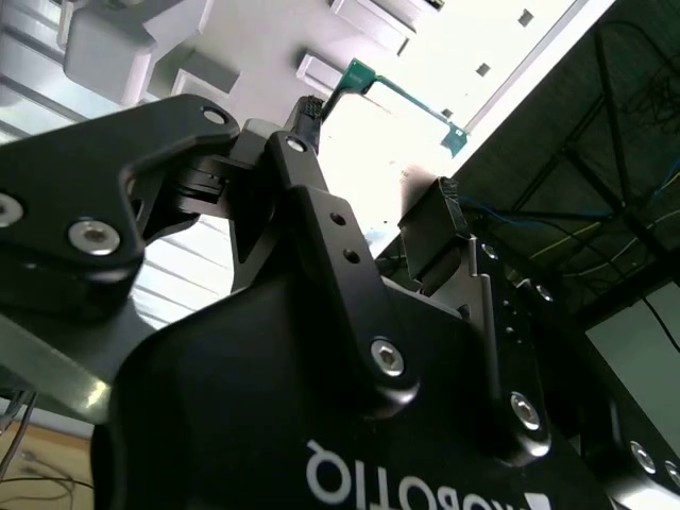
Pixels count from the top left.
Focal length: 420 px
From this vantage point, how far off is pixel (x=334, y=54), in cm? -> 28.7 cm
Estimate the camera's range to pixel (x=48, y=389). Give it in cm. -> 6.3 cm
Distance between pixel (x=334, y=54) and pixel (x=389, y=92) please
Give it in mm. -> 174 mm
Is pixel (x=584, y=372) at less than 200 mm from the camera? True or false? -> True
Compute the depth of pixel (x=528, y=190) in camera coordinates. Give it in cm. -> 123.3 cm
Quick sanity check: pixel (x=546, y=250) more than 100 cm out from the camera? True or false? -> True
